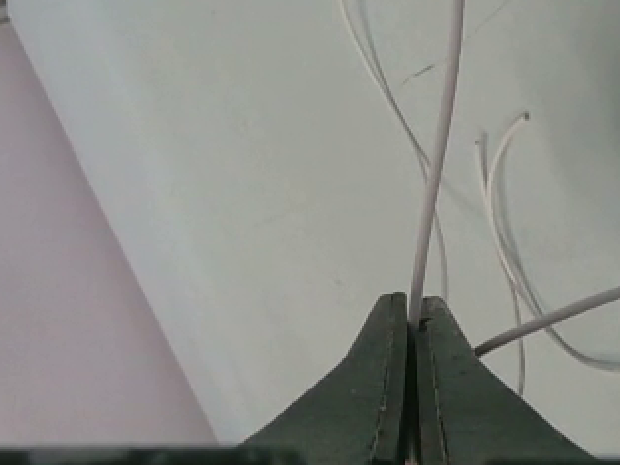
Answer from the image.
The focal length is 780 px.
**Question:** Camera-to-point at column 495, row 217 range?
[A] 0.225m
[B] 0.118m
**Answer:** [A]

**Question:** Give the depth of the point at column 253, row 318 relative to the camera.
[A] 0.765m
[B] 0.515m
**Answer:** [B]

**Question:** i need the depth for the point at column 189, row 283
[A] 0.359m
[B] 1.153m
[C] 2.065m
[D] 0.643m
**Answer:** [D]

**Question:** How far from the camera would you say the point at column 420, row 179 is?
[A] 0.074m
[B] 0.137m
[C] 0.255m
[D] 0.475m
**Answer:** [C]

